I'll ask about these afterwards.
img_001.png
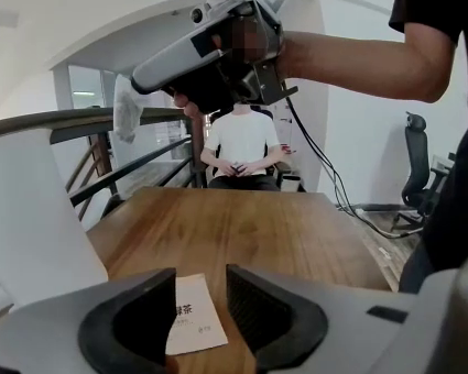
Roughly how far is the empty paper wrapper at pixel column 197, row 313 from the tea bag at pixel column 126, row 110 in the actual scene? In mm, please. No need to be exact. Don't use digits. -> Two hundred twenty-seven millimetres.
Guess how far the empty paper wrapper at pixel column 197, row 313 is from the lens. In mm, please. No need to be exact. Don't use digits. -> One hundred sixty-seven millimetres.
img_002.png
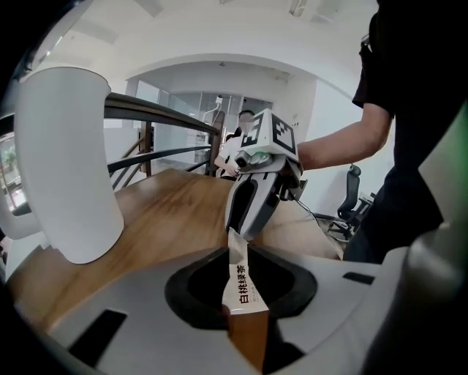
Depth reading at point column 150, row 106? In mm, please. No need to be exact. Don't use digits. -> Three hundred thirteen millimetres.
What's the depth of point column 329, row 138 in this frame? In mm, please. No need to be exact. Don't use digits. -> One hundred sixty millimetres.
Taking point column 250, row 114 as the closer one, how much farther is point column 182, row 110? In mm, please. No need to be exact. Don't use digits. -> Two thousand one hundred eighteen millimetres.
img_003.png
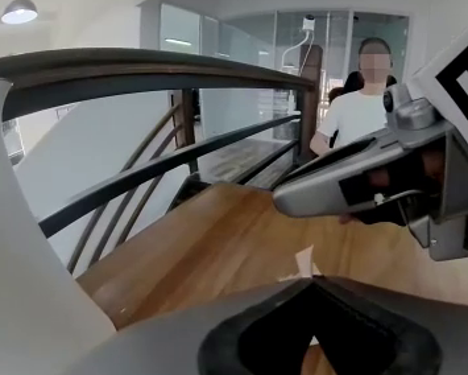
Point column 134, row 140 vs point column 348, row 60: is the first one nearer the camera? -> Yep.
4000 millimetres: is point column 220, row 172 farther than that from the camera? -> Nope.
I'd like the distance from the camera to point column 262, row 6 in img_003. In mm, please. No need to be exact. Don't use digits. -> Two thousand six hundred forty-seven millimetres.
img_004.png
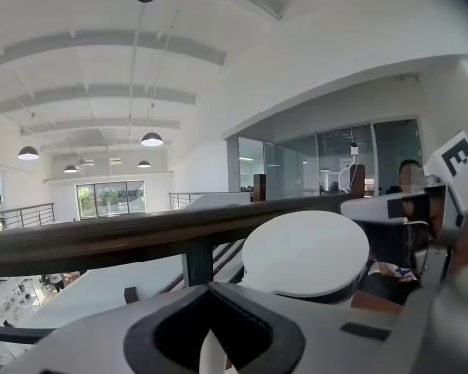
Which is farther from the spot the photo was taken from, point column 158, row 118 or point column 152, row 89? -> Point column 158, row 118.
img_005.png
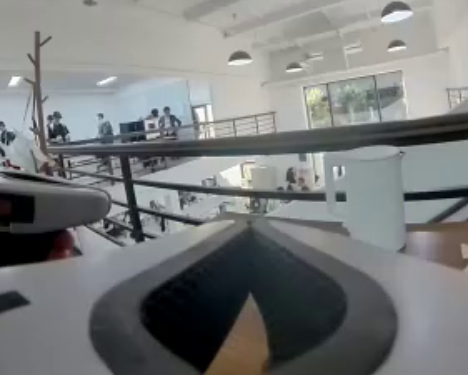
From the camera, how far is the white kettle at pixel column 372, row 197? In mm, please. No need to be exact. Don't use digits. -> Five hundred forty-eight millimetres.
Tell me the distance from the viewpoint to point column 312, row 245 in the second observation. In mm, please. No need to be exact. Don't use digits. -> Two hundred one millimetres.
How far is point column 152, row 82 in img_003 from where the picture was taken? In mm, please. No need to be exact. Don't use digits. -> Three hundred seventy-two millimetres.
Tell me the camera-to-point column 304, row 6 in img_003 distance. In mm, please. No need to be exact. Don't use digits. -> Two thousand three hundred thirty-one millimetres.
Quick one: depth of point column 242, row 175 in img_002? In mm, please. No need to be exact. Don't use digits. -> Two hundred nine millimetres.
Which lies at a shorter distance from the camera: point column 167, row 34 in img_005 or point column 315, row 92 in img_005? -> Point column 167, row 34 in img_005.
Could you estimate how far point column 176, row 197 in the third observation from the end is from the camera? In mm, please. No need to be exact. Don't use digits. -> Two thousand three hundred thirty-eight millimetres.
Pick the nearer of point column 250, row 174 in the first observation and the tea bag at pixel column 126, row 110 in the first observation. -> The tea bag at pixel column 126, row 110 in the first observation.
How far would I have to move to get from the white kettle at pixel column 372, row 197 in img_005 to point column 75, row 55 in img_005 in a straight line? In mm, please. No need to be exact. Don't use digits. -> Five thousand ninety millimetres.
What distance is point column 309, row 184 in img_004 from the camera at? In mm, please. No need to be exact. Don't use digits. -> Three thousand seven hundred seventy-two millimetres.
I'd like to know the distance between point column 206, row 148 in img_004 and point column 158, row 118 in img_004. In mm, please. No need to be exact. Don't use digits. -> Two thousand two hundred ninety-two millimetres.
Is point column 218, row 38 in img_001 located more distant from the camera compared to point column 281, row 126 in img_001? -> Nope.
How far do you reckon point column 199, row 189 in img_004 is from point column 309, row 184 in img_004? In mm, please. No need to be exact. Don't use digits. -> Three thousand forty-one millimetres.
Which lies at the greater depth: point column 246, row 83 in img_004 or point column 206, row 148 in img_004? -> Point column 206, row 148 in img_004.
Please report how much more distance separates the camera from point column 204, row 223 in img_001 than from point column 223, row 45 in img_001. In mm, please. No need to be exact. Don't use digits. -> Two hundred thirty-five millimetres.
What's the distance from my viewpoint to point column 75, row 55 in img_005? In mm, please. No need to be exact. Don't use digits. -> Three thousand seven hundred fifty millimetres.
